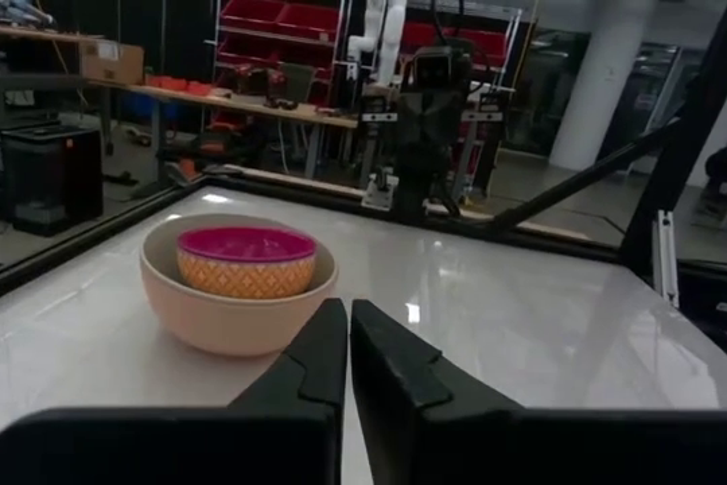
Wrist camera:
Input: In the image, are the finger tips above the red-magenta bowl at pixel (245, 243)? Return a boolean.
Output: False.
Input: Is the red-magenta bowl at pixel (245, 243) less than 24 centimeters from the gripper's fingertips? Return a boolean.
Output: False
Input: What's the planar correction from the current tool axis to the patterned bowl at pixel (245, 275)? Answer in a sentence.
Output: The gripper should go 6.6 centimeters to the left and 8.2 centimeters down.
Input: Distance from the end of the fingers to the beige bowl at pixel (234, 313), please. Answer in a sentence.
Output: I estimate 22.6 centimeters.
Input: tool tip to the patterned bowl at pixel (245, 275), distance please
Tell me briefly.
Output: Something like 24.1 centimeters.
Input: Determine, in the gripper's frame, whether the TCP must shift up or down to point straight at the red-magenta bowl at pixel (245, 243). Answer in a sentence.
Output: It's down in the gripper's frame.
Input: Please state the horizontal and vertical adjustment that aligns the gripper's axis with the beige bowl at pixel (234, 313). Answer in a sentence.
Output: In the gripper's frame, pointing the fingers straight at the beige bowl at pixel (234, 313) calls for a shift of 7.0 centimeters to the left and 10.0 centimeters down.
